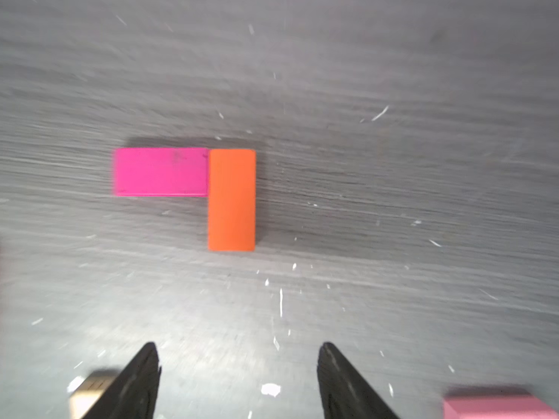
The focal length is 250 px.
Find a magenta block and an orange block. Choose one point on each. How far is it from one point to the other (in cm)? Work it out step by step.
Magenta block: at (152, 172), depth ≈ 15.7 cm
Orange block: at (232, 164), depth ≈ 15.5 cm
Offset in the image plane ≈ 5.0 cm
Depth offset = 15.7 − 15.5 = 0.2 cm
Total distance = √(offset in the image plane² + depth offset²) = √(5.0² + 0.2²) = 5.0 cm
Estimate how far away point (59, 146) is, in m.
0.173
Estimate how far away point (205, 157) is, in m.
0.156
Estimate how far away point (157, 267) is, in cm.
17.3
